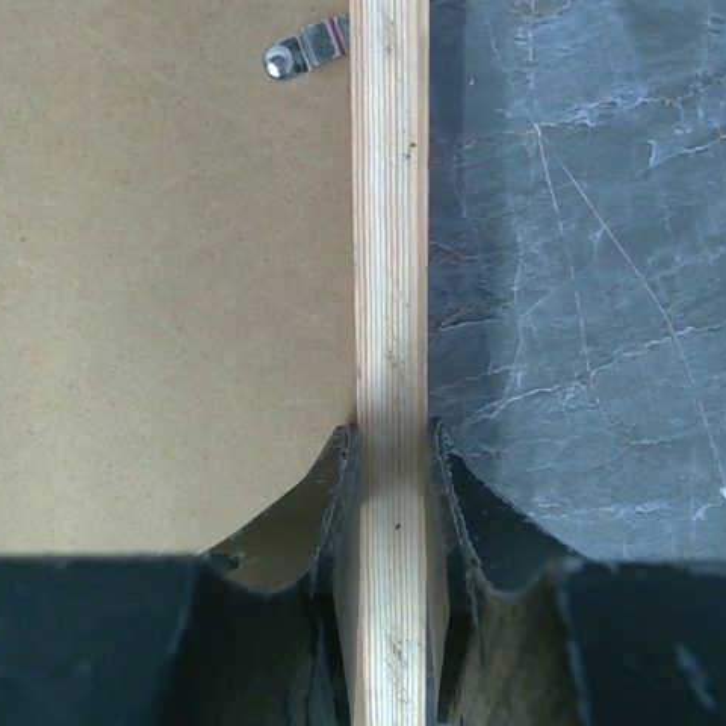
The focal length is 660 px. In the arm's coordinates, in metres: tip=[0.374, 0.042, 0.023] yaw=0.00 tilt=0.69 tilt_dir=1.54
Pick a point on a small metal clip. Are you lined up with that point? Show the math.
Small metal clip: at (313, 46)
Where the gripper would land if lowered straight down: (394, 423)
Error right in the image ~ -0.018 m
Error up in the image ~ 0.085 m
Image right, in the arm's axes = (cos(yaw), sin(yaw)) = (cos(0.00), sin(0.00)) = (1.000, 0.000)
Image up, in the arm's axes = (-sin(yaw), cos(yaw)) = (0.000, 1.000)
Move = error right * image right + error up * image up = -0.018 * (1.000, 0.000) + 0.085 * (0.000, 1.000) = (-0.018, 0.085) m
Target = tip + move = (0.374, 0.042) + (-0.018, 0.085) = (0.356, 0.127) m
Distance to move = sqrt((-0.018)**2 + 0.085**2) = 0.087 m
Lined up (within 0.02 m)? 0.087 >= 0.02, so no
